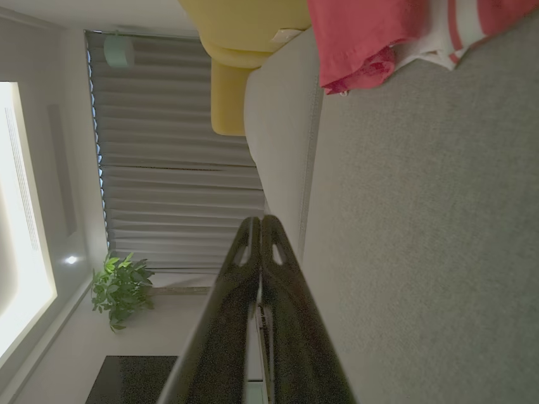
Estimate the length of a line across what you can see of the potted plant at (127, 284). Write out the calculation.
Actual span ≈ 72.8 cm
Edges: (93, 308), (149, 270)
Span in pixels = sqrt((149 - 93)^2 + (308 - 270)^2) = 68 px
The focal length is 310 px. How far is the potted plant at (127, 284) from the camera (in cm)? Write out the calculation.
Distance from the camera = focal length * actual span / span in pixels = 310 * 72.8 / 68 = 331.9 cm
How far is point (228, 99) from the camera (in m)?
2.80
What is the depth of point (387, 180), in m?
0.22
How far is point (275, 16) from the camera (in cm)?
70.5
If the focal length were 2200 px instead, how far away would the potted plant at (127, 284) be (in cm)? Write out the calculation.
Distance from the camera = focal length * actual span / span in pixels = 2200 * 72.8 / 68 = 2355.3 cm
